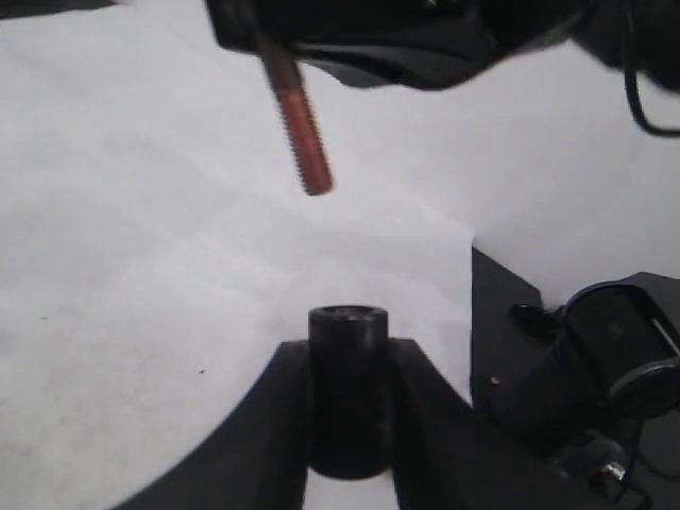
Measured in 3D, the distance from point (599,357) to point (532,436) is 87 mm.
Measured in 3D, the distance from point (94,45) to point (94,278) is 325 mm.
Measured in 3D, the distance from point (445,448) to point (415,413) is 11 mm.
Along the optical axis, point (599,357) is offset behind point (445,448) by 315 mm.
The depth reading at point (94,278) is 353 mm.
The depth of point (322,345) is 106 mm.
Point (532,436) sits 423 mm from the camera.
